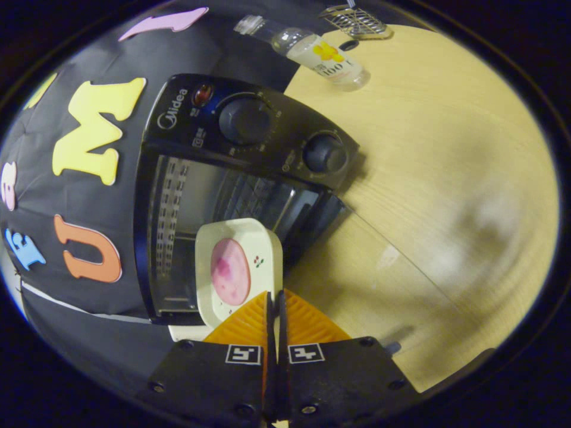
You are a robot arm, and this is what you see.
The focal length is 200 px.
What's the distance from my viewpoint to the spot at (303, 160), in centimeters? ~14.8 cm
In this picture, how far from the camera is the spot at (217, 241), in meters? ~0.215 m
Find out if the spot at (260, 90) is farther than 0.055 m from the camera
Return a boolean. true
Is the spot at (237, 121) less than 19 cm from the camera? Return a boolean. true
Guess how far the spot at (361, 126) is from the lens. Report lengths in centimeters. ~19.4 cm
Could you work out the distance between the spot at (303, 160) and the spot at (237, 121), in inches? ~2.6 in
